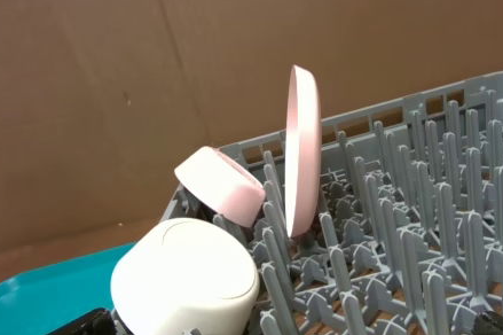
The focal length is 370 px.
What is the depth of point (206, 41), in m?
0.54
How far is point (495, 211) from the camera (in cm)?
35.3
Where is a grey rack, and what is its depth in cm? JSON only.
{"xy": [454, 162], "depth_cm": 45.2}
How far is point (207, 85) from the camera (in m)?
0.56
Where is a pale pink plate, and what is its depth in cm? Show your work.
Position in the image: (304, 110)
Edge pixels: (299, 234), (306, 71)
Size in pixels = sqrt((306 - 299)^2 + (234 - 71)^2) = 163 px
Physical size ≈ 15.8 cm
Distance = focal length * physical size / size in pixels = 370 * 15.8 / 163 = 35.9 cm
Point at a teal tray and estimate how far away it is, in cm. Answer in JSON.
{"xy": [49, 294], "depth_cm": 51.4}
